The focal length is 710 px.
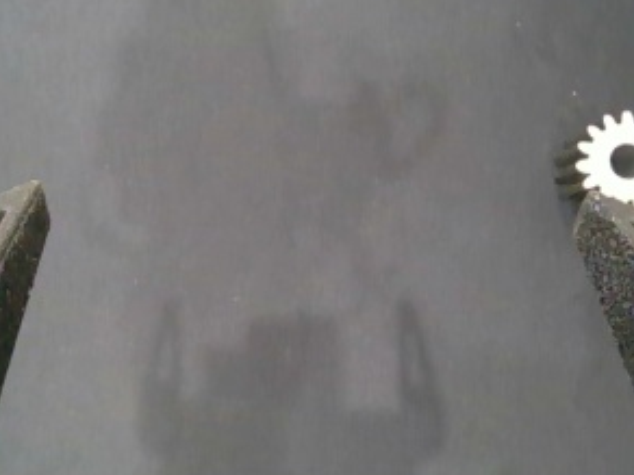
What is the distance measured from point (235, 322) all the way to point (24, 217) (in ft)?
0.69

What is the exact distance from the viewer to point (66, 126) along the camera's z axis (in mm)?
317

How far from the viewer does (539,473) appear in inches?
12.50

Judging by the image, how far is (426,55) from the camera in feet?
1.09

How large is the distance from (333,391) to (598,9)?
0.705 ft

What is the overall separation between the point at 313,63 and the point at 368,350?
0.13 m

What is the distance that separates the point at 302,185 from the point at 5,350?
0.23m

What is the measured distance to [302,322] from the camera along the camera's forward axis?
1.039 feet

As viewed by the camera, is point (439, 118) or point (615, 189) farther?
point (439, 118)

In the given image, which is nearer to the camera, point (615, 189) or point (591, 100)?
point (615, 189)

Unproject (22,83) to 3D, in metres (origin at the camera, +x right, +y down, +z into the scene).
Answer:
(-0.138, -0.072, 0.316)

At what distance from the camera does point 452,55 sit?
33.2 centimetres

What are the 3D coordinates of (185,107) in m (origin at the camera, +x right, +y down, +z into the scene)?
(-0.061, -0.060, 0.321)

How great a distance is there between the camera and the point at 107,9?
0.32 m

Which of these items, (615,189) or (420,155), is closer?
(615,189)

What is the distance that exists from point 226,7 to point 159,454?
20.7 cm

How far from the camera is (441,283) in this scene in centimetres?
32.2

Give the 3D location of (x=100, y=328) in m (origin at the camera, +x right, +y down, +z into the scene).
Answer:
(-0.098, 0.041, 0.310)

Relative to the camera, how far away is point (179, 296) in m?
0.31

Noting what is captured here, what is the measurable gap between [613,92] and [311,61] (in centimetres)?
13.9

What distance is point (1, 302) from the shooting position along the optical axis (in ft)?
0.32
